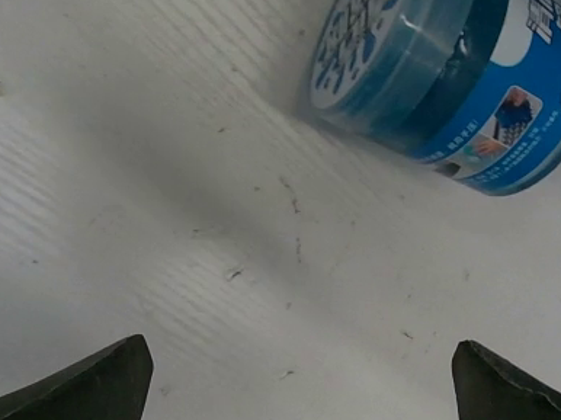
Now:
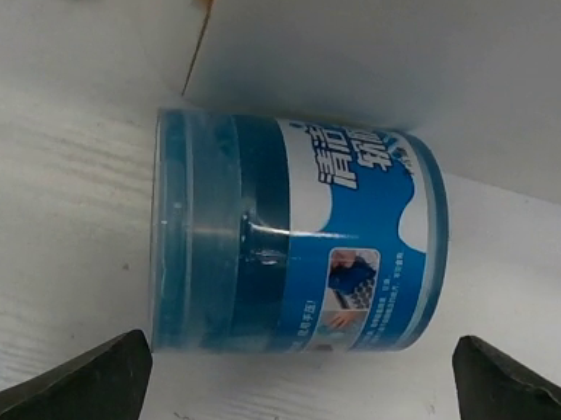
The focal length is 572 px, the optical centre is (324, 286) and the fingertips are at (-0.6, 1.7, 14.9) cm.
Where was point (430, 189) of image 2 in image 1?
out of view
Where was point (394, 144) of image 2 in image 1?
out of view
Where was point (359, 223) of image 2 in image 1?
[540, 73]
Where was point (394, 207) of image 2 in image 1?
out of view
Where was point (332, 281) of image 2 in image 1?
[499, 111]
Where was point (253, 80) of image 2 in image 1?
out of view
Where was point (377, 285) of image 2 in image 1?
[527, 130]
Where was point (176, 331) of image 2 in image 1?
[363, 103]
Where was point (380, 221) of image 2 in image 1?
[554, 78]
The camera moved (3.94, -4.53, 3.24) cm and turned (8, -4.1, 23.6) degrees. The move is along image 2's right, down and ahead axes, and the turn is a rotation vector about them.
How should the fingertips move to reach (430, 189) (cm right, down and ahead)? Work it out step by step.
In image 1: out of view, so can't triangulate
Depth ≈ 13.9 cm
Right of the camera = (x − centre x) × depth ÷ focal length = (430 − 324) × 13.9 ÷ 572 = 2.6 cm
Down from the camera = (y − centre y) × depth ÷ focal length = (189 − 286) × 13.9 ÷ 572 = -2.4 cm
From the fingertips = (right, down, depth) − fingertips = (2.6, -2.4, 13.9) − (-0.6, 1.7, 14.9) = (3.2, -4.1, -1.0) cm
Between the fingers? no
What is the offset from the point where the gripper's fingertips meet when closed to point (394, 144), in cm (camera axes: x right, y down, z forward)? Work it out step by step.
In image 1: out of view, so can't triangulate
Depth ≈ 14.2 cm
Right of the camera = (x − centre x) × depth ÷ focal length = (394 − 324) × 14.2 ÷ 572 = 1.7 cm
Down from the camera = (y − centre y) × depth ÷ focal length = (144 − 286) × 14.2 ÷ 572 = -3.5 cm
From the fingertips = (right, down, depth) − fingertips = (1.7, -3.5, 14.2) − (-0.6, 1.7, 14.9) = (2.3, -5.2, -0.7) cm
Between the fingers? no
